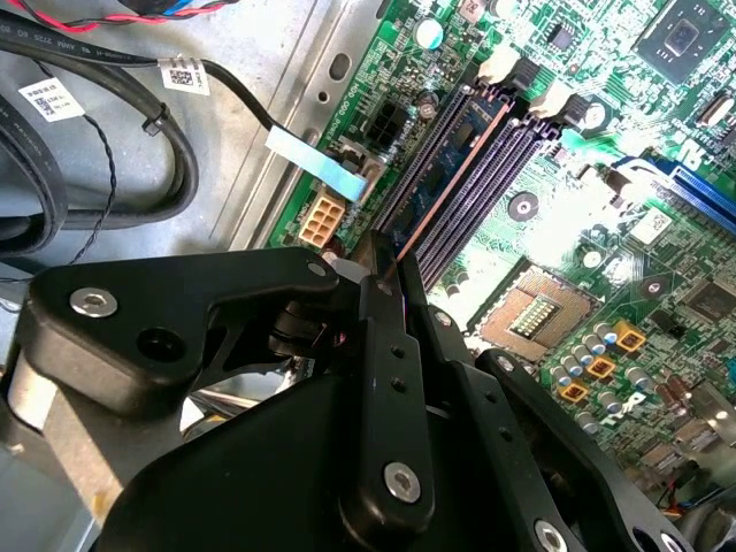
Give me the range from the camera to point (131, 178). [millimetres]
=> About 182 millimetres
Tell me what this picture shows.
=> A black gripper reaches toward the memory slots of a green circuit board mounted in a metal case, with black cables lying off to the left.
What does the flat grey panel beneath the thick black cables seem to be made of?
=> Sheet metal
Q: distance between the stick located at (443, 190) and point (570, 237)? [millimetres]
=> About 61 millimetres
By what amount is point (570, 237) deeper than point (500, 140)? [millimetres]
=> About 27 millimetres
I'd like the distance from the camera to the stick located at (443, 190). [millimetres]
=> About 165 millimetres
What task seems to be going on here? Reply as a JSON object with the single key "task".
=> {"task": "inserting or removing a memory module in a motherboard slot"}
